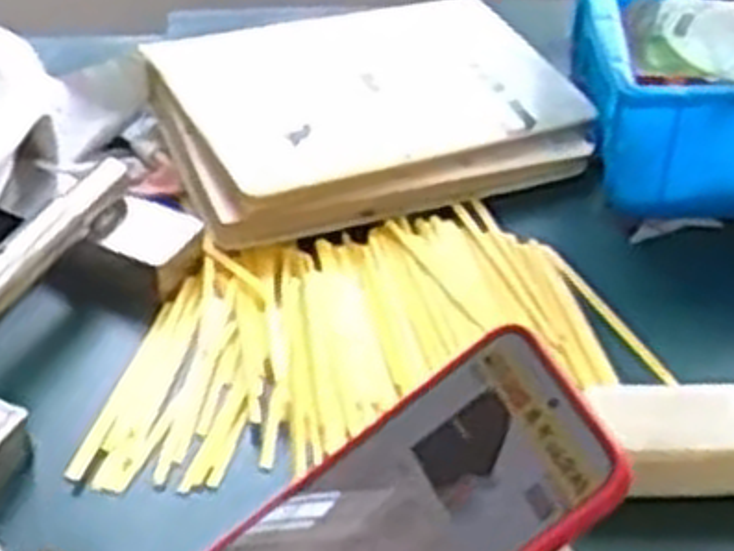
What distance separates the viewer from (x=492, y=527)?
1.500ft

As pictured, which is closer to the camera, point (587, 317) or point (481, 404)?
point (481, 404)

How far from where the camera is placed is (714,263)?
69.0 centimetres

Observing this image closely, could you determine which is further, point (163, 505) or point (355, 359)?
point (355, 359)

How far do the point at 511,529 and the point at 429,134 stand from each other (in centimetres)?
30.3

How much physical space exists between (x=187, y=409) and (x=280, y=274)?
90 mm

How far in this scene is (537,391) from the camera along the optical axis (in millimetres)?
467

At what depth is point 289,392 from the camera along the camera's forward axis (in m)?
0.615

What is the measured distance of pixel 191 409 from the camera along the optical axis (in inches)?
23.70

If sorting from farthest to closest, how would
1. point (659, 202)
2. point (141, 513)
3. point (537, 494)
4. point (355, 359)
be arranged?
point (659, 202), point (355, 359), point (141, 513), point (537, 494)

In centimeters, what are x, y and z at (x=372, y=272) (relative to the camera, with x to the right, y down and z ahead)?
(0.3, -0.1, 67.0)

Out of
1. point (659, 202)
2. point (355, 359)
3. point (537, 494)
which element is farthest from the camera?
point (659, 202)

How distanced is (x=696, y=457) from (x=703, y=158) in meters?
0.183

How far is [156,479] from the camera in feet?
1.898

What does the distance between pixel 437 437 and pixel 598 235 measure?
0.259 metres

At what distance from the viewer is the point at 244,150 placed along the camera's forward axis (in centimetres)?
67.9

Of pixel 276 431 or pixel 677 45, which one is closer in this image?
pixel 276 431

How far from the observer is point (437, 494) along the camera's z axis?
1.551 feet

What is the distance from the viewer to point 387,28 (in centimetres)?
77.2

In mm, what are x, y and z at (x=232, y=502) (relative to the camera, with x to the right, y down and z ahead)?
(-55, 92, 564)

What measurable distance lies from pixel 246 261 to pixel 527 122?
0.170 meters

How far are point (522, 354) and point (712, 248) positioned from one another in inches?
10.12

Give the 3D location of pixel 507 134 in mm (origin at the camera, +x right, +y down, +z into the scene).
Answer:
(74, -74, 724)
